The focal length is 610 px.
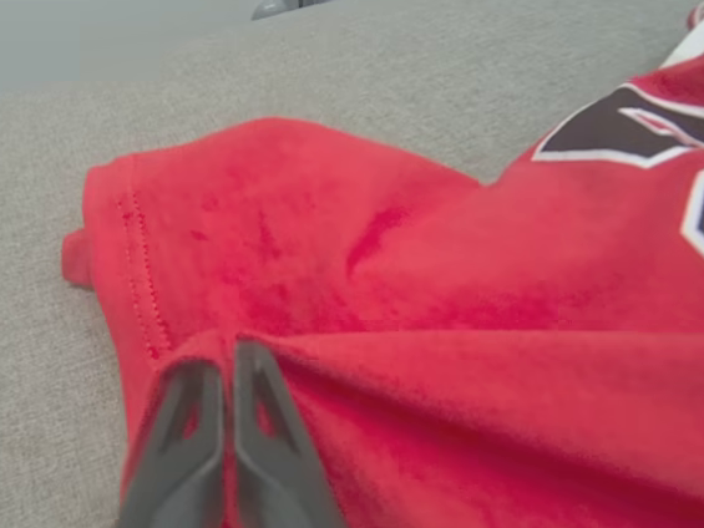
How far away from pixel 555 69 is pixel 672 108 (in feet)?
0.301

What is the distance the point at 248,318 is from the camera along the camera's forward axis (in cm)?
13.9

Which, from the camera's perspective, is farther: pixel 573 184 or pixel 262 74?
pixel 262 74

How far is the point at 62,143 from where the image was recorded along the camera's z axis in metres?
0.244

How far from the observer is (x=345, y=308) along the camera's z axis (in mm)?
134

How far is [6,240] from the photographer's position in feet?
0.649

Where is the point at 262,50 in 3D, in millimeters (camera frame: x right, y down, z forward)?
(-43, -104, 299)

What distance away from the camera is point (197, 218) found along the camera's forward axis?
15.3 centimetres

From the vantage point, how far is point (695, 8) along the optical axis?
293mm

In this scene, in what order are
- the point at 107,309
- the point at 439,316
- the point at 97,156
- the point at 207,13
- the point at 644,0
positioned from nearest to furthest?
the point at 439,316, the point at 107,309, the point at 97,156, the point at 644,0, the point at 207,13

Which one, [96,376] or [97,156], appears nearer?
[96,376]

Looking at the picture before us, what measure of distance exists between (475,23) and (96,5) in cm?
38.2

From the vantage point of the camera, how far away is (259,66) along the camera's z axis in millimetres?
286

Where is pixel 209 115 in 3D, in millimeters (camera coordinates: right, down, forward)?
(-59, -62, 253)

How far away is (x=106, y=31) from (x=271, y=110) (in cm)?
38.2

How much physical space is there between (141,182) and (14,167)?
0.107 meters

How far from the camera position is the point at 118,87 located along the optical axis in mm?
285

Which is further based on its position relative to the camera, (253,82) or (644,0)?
(644,0)

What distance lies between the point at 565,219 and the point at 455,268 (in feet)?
0.097

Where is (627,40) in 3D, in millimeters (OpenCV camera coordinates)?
(114, -94, 282)

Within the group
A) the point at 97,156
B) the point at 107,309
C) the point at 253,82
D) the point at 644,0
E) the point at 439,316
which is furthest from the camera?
the point at 644,0

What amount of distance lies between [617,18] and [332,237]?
222 mm

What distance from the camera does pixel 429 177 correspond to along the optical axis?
0.162 m
